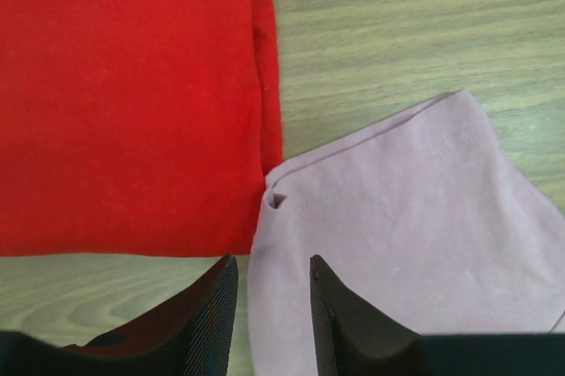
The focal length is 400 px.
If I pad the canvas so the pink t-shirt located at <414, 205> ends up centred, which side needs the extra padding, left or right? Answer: Right
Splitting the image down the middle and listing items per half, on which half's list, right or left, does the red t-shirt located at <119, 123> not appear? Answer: Right
